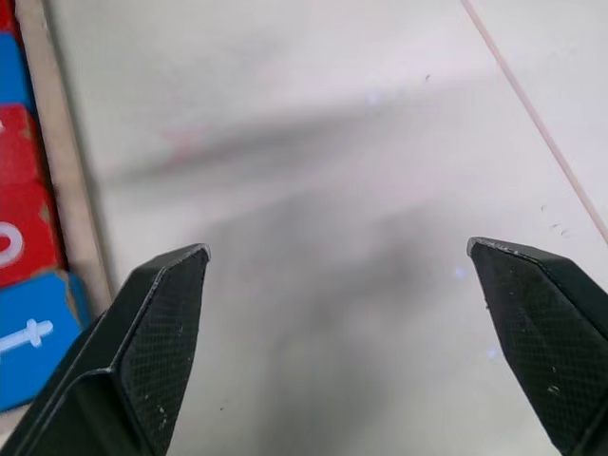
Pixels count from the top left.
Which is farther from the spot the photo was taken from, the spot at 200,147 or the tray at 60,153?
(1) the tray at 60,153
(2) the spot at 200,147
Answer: (2) the spot at 200,147
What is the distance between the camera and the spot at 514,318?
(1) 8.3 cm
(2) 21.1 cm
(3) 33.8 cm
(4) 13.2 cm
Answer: (1) 8.3 cm
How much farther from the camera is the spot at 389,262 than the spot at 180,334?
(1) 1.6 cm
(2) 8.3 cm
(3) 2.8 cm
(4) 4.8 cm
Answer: (2) 8.3 cm
